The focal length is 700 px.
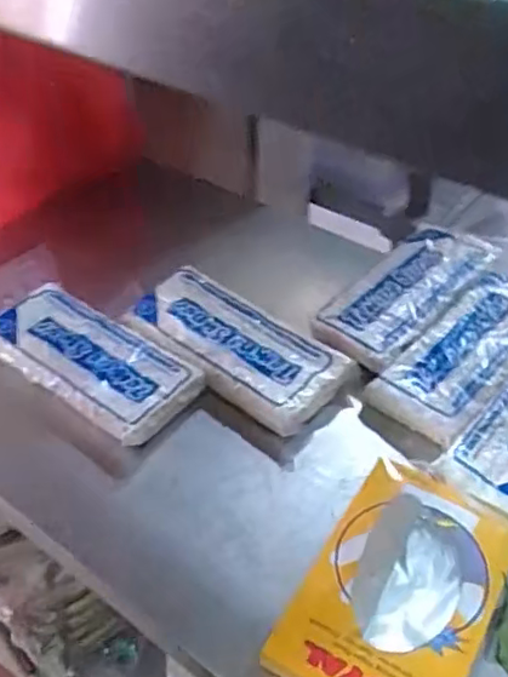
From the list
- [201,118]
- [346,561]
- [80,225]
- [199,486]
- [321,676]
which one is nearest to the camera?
[321,676]

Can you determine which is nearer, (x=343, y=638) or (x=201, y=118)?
(x=343, y=638)

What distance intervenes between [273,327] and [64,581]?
48.3 cm

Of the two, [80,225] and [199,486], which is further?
[80,225]

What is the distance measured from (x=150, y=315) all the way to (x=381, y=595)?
1.100 feet

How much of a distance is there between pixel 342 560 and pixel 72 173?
67.8 cm

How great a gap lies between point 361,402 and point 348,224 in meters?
0.577

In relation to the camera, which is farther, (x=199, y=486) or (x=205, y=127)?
(x=205, y=127)

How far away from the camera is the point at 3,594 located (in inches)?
34.97

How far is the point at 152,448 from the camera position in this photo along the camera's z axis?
60.2 cm

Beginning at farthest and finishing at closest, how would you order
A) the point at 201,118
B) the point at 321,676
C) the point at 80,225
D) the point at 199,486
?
the point at 80,225 > the point at 201,118 > the point at 199,486 > the point at 321,676

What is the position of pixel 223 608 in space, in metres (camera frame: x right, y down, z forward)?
(-0.022, 0.195, 0.501)

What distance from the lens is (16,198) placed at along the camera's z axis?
1060mm

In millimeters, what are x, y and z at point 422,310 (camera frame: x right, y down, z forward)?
(161, -27, 673)

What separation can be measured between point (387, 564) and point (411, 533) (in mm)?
32

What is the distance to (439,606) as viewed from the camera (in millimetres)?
486

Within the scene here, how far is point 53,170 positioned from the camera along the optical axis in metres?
0.975

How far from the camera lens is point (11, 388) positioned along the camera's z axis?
2.129 feet

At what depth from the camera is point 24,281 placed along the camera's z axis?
2.204ft

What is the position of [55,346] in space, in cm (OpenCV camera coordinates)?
(-18.4, 0.8, 64.2)

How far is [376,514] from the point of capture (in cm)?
52.6

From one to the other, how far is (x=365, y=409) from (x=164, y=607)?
0.795 ft

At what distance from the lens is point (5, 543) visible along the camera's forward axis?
0.933 meters
